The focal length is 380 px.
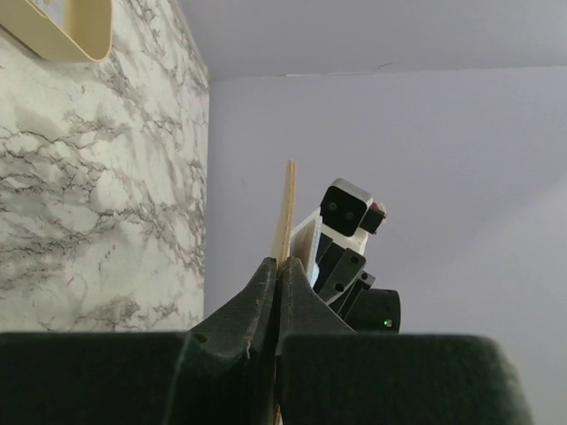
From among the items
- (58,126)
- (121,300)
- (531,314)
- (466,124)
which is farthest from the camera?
(466,124)

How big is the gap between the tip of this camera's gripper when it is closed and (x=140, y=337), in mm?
116

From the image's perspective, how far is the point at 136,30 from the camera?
0.513 m

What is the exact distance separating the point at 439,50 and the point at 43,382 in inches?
37.12

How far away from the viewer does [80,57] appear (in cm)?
31.4

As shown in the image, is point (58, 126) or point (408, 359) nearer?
point (408, 359)

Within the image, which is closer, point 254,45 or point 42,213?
point 42,213

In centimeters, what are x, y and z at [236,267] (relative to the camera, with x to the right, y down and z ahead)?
(-9.8, 11.8, 82.5)

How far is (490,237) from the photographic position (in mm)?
782

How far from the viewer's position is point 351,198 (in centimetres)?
35.3

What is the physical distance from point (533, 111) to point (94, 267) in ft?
3.030

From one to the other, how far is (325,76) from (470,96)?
0.339 meters

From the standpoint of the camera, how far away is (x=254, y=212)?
0.852 m

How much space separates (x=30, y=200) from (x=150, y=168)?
23.7cm

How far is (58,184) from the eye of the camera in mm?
340

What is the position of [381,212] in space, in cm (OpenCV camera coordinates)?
(9.1, 0.0, 35.2)

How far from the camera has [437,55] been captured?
840 millimetres

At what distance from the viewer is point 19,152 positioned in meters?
0.298

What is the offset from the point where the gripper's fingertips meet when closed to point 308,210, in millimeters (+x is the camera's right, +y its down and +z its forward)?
(57, -25, 692)

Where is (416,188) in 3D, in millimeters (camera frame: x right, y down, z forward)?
(292, -53, 827)

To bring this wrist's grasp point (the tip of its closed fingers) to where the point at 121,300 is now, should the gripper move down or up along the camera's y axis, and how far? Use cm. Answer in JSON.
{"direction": "down", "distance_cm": 8.0}

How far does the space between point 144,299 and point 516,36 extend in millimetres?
863

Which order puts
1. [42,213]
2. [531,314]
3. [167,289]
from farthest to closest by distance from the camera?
[531,314] → [167,289] → [42,213]

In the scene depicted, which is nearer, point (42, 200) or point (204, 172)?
point (42, 200)

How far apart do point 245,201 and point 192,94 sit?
24.8cm

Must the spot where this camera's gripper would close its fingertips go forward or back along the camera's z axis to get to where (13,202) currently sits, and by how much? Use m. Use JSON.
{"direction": "forward", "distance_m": 0.140}

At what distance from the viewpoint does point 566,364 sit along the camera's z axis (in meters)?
0.706
